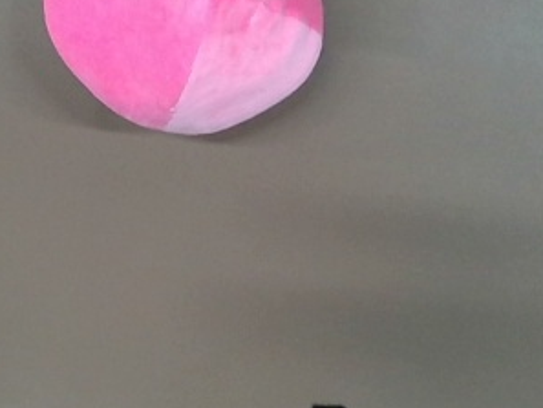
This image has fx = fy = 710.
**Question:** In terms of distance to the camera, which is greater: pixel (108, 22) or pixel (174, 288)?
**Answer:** pixel (174, 288)

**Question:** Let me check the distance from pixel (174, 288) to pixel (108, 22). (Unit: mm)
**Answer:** 247 mm

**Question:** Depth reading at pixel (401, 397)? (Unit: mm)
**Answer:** 629 mm

